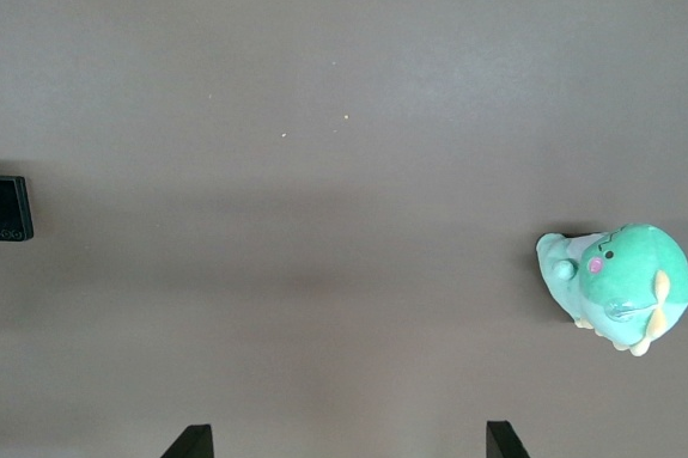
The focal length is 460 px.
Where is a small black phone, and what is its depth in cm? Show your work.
Pixel: (12, 206)
Edges: (14, 177), (14, 240)
Span in the image = 240 - 177 = 63 px
Actual span ≈ 8.2 cm
Depth = focal length × actual span / span in the image = 460 × 8.2 / 63 = 59.9 cm
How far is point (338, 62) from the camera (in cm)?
54.5
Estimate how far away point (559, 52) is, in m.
0.54
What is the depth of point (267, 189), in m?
0.59
